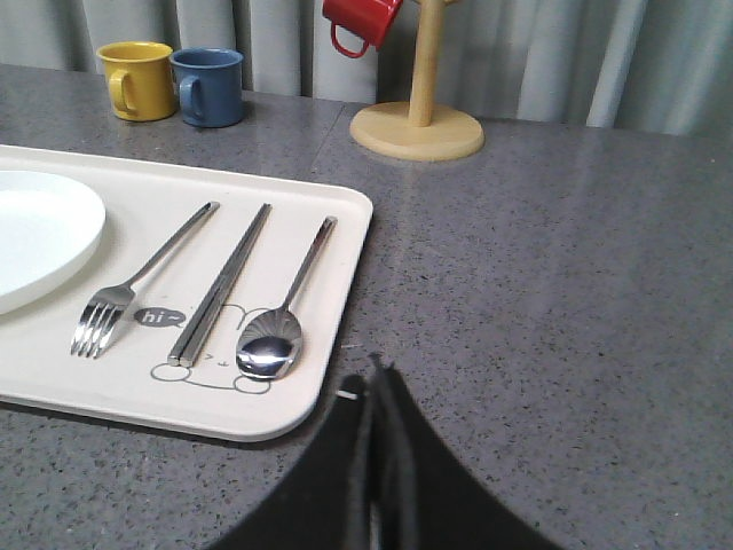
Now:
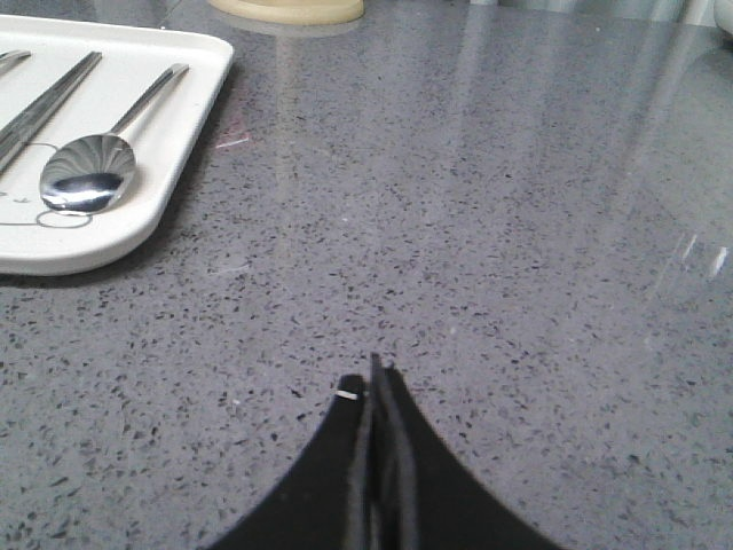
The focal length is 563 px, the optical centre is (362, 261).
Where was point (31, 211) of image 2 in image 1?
[230, 375]
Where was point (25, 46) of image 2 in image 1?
[215, 196]
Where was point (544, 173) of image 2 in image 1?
[634, 352]
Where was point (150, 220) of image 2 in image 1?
[313, 397]
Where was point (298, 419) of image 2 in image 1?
out of view
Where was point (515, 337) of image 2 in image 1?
[588, 535]
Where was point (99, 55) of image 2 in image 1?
[269, 207]
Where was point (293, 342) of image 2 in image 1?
hidden
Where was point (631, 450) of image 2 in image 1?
out of view
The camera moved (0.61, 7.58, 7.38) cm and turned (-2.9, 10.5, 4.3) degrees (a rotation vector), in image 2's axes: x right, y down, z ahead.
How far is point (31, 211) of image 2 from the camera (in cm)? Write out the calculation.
In image 1: (230, 375)
Lens distortion: small
Corrected for the turn = (230, 375) rotated by (2.9, -10.5, -4.3) degrees = (126, 366)
Shift in y = 366 − 211 = 155 px
Pixels from centre = 366 − 261 = 105 px
Depth = (focal length × move down − pixels from centre × move ahead) / shift = (563 × 7.58 − 105 × 7.38) / 155 = (4267.54 − 774.9) / 155 = 3492.64 / 155 = 22.5 cm
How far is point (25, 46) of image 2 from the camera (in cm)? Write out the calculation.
In image 1: (215, 196)
Lens distortion: small
Corrected for the turn = (215, 196) rotated by (2.9, -10.5, -4.3) degrees = (90, 177)
Shift in y = 177 − 46 = 131 px
Pixels from centre = 177 − 261 = -84 px
Depth = (focal length × move down − pixels from centre × move ahead) / shift = (563 × 7.58 − (-84) × 7.38) / 131 = (4267.54 − (-619.92)) / 131 = 4887.46 / 131 = 37.3 cm
